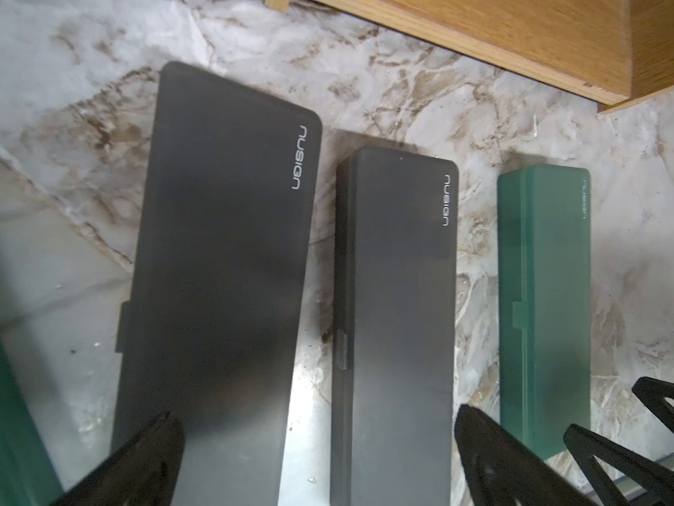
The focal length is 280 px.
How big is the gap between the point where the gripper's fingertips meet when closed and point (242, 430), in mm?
45

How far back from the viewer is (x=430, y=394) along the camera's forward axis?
16.1cm

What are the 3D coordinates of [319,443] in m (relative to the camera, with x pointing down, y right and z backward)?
(0.103, -0.010, -0.160)

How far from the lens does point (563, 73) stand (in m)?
0.223

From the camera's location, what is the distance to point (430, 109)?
197 mm

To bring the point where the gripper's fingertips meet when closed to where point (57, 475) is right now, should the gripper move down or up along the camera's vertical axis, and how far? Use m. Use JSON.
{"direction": "down", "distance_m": 0.033}

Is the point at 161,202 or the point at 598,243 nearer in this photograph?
the point at 161,202

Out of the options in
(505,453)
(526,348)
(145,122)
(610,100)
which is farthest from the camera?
(610,100)

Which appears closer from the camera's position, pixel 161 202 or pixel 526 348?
pixel 161 202

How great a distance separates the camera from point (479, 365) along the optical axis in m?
0.217

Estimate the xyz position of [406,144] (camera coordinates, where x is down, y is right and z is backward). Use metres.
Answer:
(-0.064, 0.043, -0.188)

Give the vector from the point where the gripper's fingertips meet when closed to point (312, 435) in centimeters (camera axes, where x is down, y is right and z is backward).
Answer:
(4.4, -0.9, -6.5)

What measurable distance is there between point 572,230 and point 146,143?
0.907 ft

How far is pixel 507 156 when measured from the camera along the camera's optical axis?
0.230 meters

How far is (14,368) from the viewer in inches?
4.05

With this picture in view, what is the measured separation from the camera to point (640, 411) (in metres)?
0.325

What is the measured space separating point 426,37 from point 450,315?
155 mm

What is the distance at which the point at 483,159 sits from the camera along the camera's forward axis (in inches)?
8.60

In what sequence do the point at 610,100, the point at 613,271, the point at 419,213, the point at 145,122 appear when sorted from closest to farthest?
the point at 145,122 → the point at 419,213 → the point at 610,100 → the point at 613,271

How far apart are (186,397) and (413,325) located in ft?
0.371

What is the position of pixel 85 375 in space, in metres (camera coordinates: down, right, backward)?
(0.049, -0.108, -0.113)

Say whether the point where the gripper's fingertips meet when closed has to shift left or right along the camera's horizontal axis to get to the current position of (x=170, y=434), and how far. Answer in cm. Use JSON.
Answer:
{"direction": "left", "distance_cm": 4.6}

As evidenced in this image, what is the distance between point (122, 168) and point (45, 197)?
0.098ft

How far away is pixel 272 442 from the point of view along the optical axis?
4.80 inches

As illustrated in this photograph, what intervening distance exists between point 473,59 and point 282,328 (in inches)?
8.66

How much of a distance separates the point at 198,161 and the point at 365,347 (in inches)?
4.32

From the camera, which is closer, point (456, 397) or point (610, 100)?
point (456, 397)
